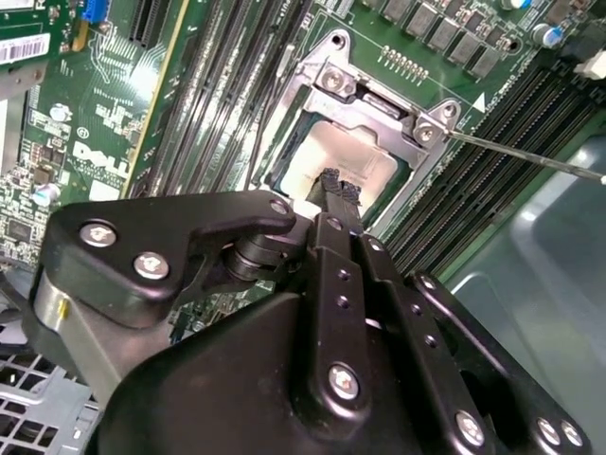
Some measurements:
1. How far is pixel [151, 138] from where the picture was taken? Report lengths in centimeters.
Looks like 14.8 centimeters.
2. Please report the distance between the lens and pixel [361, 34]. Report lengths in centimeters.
It's 14.5 centimeters away.
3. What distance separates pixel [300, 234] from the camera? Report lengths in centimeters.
Estimated at 11.8 centimeters.
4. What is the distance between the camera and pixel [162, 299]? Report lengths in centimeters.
Roughly 6.7 centimeters.
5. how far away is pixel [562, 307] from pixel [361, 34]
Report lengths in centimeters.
Around 13.4 centimeters.
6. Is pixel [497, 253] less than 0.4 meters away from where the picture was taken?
Yes.
